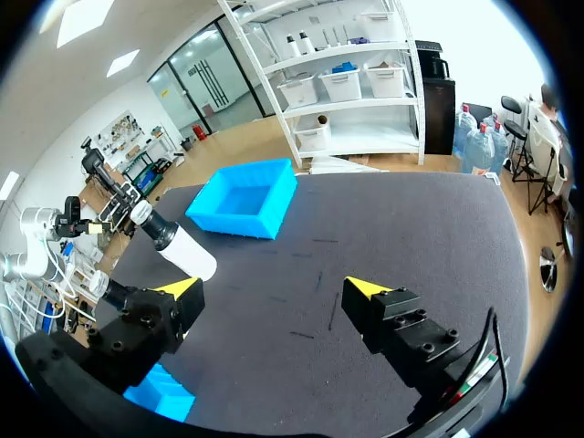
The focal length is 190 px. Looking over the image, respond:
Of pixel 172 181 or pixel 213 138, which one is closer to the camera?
pixel 172 181

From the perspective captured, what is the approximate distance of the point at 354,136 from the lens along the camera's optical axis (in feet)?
4.968

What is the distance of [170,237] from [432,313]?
0.411m

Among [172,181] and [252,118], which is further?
[252,118]

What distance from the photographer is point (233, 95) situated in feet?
10.521

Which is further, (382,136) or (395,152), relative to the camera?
(382,136)

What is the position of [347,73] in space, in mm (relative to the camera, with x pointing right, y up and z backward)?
(423, 907, -952)

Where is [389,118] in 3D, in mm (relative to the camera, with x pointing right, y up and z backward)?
(991, 882, -1421)

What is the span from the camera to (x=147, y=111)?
10.990ft

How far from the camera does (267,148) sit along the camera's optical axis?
8.042 feet

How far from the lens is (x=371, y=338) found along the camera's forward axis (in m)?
0.063

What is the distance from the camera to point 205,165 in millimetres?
2890

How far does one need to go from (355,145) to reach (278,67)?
0.866 metres

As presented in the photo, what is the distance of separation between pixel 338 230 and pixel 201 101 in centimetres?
439.2

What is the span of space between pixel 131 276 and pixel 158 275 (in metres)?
0.169

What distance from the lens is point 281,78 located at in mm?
2187

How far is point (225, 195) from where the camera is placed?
522 mm
